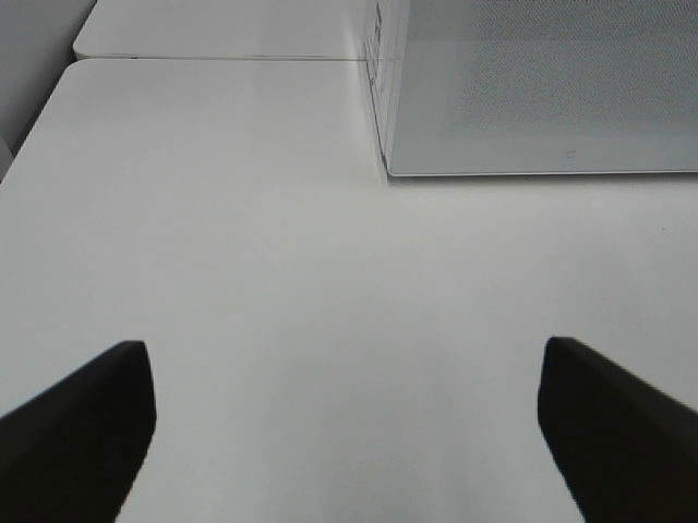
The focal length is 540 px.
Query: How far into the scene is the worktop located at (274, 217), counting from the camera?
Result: 50.0 centimetres
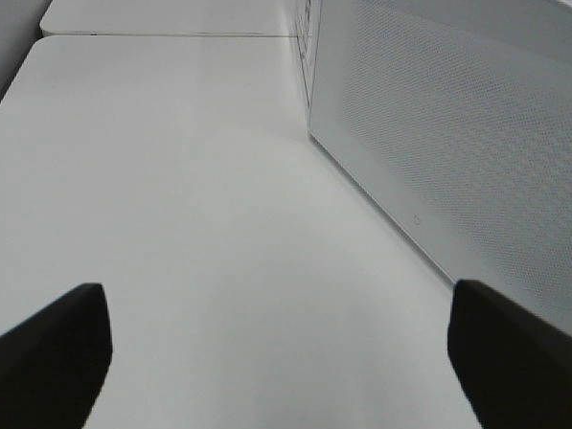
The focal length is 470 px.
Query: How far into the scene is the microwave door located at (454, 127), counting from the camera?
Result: 34.2 centimetres
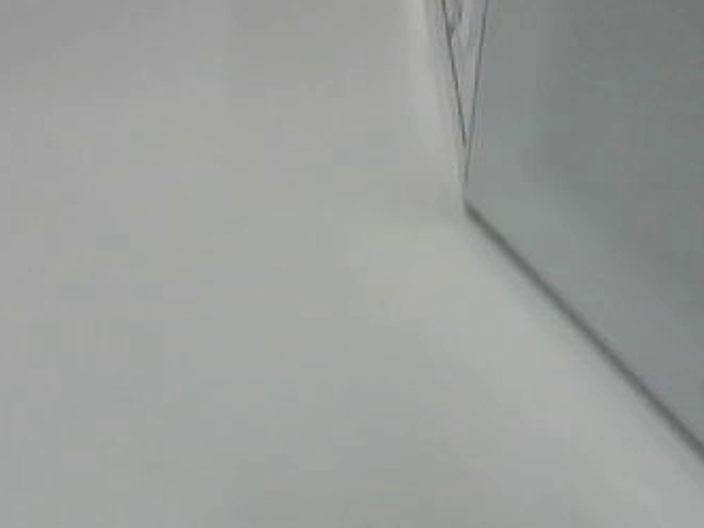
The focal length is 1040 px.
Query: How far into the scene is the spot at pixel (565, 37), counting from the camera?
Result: 42.7 centimetres
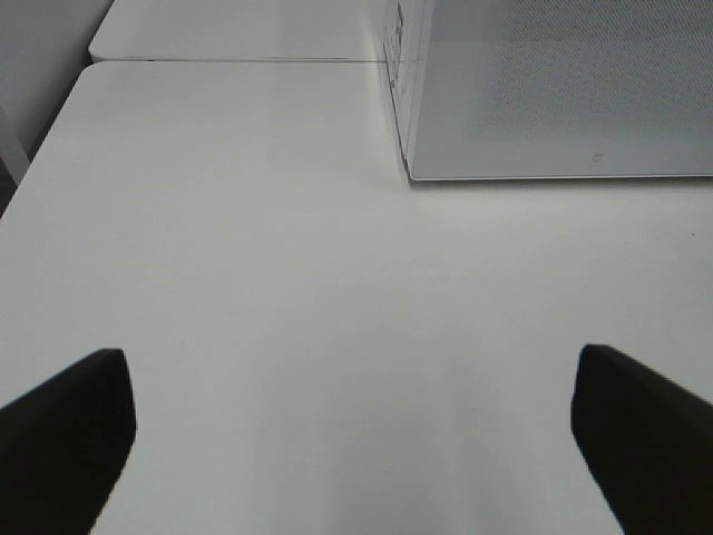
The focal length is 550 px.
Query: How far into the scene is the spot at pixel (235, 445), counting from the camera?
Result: 34.8 centimetres
